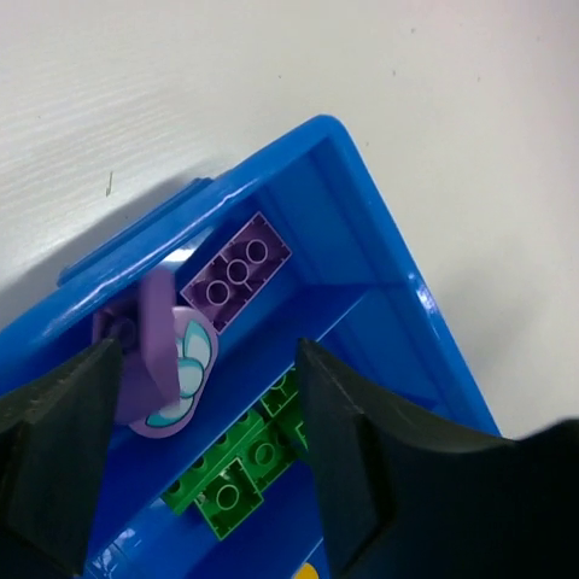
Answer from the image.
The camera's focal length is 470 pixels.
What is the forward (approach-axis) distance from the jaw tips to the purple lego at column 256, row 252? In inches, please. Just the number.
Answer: 4
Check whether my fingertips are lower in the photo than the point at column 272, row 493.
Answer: no
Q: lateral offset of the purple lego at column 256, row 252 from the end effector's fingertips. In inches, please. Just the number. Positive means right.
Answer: 1
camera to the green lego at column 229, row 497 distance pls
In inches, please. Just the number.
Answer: 10
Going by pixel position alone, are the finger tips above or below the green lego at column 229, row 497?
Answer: above
